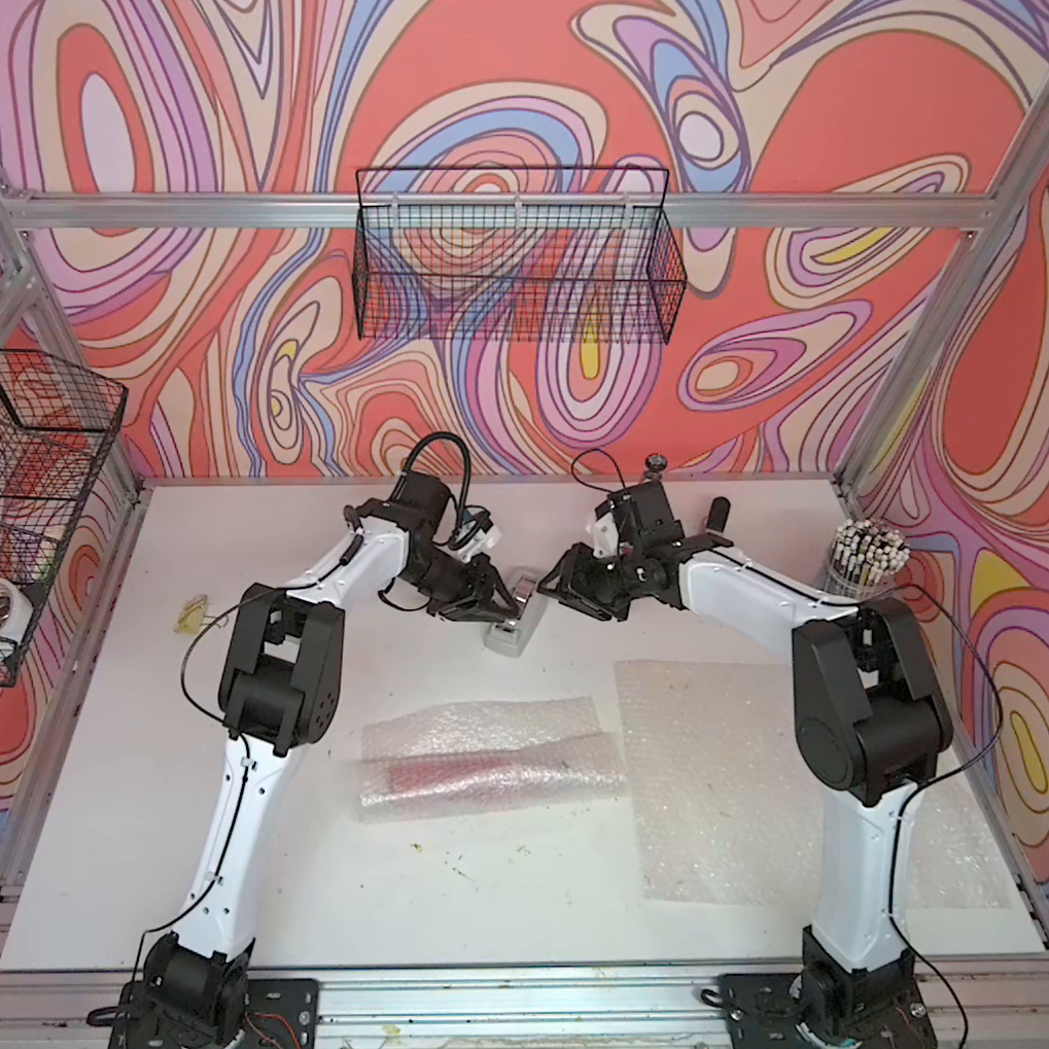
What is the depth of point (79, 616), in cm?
111.6
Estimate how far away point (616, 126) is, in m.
0.87
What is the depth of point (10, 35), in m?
0.78
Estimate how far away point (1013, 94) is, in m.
0.83
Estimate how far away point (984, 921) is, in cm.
81.1
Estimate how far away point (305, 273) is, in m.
1.00
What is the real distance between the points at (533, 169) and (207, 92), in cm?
37.8
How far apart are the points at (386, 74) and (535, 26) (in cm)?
16.6
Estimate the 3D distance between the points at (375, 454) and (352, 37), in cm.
57.6
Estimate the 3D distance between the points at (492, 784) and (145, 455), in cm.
78.2
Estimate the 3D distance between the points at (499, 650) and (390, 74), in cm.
69.1
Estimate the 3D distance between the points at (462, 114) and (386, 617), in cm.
58.2
